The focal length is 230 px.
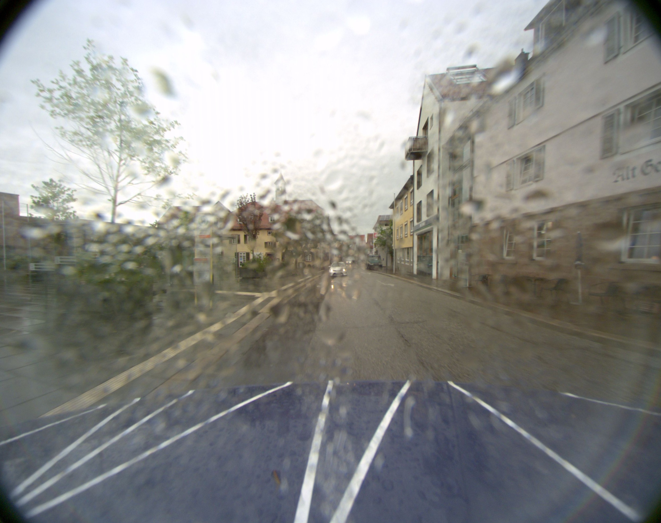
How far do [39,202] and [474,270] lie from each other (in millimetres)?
27769

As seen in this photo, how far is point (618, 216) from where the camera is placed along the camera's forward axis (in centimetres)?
612

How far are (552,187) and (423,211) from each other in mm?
12484

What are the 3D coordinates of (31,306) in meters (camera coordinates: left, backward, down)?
(10.11, -7.81, 1.42)

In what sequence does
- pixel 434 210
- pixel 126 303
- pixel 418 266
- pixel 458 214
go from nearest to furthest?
pixel 126 303 < pixel 458 214 < pixel 434 210 < pixel 418 266

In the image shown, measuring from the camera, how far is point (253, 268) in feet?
54.4

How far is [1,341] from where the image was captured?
181 inches

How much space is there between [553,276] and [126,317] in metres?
13.1

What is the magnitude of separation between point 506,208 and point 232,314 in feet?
38.2

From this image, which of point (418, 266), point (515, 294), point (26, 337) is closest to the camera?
point (26, 337)

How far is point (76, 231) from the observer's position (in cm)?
782

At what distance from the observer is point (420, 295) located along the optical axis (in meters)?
10.4

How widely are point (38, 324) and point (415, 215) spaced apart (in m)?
24.7

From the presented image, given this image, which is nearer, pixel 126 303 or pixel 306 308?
pixel 126 303

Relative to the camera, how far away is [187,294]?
35.0 ft

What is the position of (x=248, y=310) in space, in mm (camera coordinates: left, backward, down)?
(2741, -7580, 1504)

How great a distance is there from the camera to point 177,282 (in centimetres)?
1257

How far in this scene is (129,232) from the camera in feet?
29.6

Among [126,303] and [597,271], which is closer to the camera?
[126,303]

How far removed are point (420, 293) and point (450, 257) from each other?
21.1 ft

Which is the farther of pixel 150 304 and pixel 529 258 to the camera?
pixel 529 258

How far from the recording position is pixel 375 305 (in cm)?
823

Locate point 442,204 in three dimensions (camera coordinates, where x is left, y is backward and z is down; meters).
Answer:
(-7.34, -15.42, -3.94)
